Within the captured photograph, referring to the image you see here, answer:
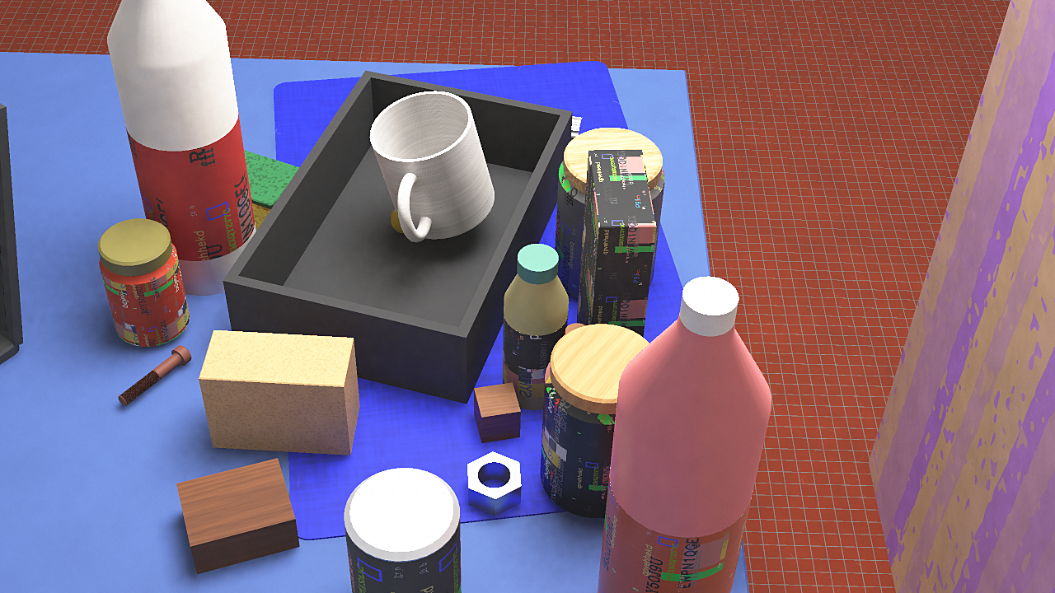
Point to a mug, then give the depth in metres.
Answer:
(440,179), 1.131 metres

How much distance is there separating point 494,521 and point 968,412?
682 millimetres

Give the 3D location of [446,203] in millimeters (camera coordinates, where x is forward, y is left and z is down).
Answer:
(1151, 68, -78)

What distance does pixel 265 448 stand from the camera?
1049 mm

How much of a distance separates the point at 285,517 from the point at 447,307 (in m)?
0.264

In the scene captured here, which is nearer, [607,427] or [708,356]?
[708,356]

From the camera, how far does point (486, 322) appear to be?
1094mm

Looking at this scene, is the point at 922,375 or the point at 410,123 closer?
the point at 410,123

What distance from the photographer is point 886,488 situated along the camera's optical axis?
1.793 meters

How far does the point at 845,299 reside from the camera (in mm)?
2119

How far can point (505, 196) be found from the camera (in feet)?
4.167

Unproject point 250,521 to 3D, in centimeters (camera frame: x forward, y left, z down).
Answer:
(96.5, 19.3, 15.7)

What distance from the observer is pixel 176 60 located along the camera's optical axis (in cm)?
101.3

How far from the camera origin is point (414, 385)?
43.04 inches

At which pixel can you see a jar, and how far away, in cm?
(583, 414), 93.5 cm

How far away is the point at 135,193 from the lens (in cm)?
126.8

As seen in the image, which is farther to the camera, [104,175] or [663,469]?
[104,175]

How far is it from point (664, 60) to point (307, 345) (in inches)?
65.85

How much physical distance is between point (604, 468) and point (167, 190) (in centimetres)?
41.6
